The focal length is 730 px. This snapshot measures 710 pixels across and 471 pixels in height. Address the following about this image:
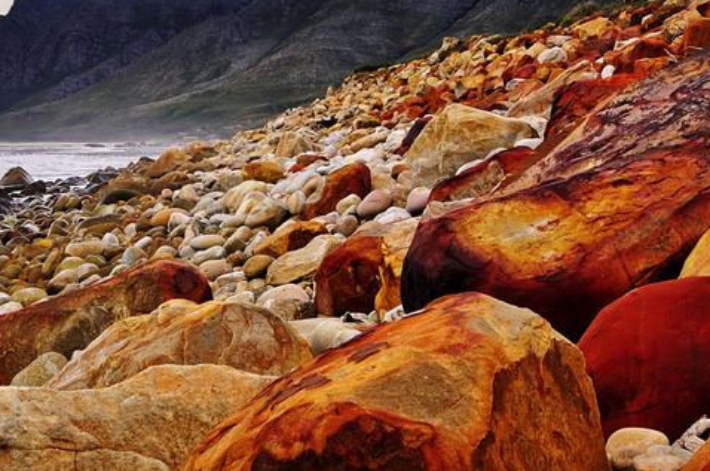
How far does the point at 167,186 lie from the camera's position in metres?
14.7

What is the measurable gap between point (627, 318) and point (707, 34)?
19.5 feet

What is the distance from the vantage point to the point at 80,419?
250 centimetres

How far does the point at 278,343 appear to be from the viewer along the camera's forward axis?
361 centimetres

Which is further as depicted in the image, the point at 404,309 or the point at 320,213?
the point at 320,213

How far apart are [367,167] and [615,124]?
3.67 m

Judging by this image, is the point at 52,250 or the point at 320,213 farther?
the point at 52,250

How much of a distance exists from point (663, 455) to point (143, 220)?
956 centimetres

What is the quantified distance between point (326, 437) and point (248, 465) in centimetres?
21

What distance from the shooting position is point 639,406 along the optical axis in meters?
2.48

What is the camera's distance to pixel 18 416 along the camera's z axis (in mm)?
2371

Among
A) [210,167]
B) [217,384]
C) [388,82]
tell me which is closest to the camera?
[217,384]

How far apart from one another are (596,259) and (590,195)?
42cm

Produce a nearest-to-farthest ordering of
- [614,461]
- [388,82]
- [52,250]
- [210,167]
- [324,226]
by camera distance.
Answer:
[614,461] < [324,226] < [52,250] < [210,167] < [388,82]

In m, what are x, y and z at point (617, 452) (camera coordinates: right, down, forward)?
(0.74, 0.63, 2.21)

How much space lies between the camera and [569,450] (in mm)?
2029

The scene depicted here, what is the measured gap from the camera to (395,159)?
28.5ft

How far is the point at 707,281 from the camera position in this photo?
8.60ft

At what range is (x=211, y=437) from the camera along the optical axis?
2.02 meters

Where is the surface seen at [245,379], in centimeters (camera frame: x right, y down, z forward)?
(-44, 58, 289)

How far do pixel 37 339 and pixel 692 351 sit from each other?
434 centimetres

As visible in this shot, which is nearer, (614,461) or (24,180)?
(614,461)

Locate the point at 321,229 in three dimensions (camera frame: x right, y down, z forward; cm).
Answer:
(-32, -5, 658)
